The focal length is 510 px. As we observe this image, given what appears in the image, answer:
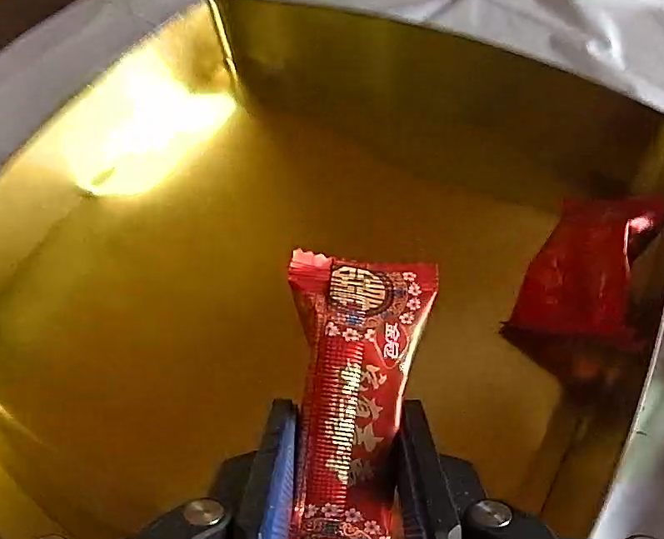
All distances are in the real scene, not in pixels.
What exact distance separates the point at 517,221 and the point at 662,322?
99mm

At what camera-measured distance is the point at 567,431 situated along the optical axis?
0.168m

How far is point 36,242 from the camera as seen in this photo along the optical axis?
248mm

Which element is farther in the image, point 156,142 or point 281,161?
point 156,142

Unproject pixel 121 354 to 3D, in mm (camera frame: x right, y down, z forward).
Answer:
(-92, 37, 209)

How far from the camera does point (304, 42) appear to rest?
0.278 meters

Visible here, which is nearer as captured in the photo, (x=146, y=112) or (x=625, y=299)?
(x=625, y=299)

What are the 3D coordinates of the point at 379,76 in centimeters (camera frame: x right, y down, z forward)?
(2.6, -10.7, 26.9)

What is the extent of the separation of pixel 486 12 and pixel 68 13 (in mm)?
399

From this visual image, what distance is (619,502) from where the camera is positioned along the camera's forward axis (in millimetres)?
153

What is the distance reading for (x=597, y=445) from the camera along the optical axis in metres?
0.135

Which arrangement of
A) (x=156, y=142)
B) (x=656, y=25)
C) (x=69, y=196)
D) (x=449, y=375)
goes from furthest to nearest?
(x=656, y=25)
(x=156, y=142)
(x=69, y=196)
(x=449, y=375)

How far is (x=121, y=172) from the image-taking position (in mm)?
272

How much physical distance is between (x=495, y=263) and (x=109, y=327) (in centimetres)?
17.3

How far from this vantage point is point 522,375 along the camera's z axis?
0.183 m

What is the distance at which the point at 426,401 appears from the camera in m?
0.183

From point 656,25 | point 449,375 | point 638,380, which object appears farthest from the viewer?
point 656,25

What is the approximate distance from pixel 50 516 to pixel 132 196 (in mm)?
166

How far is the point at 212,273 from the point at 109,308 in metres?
0.052

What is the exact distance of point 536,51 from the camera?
0.291 metres

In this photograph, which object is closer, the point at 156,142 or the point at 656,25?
the point at 156,142

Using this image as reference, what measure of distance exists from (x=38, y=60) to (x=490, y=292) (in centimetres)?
42.0

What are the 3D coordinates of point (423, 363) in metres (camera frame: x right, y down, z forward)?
(0.035, 0.036, 0.191)
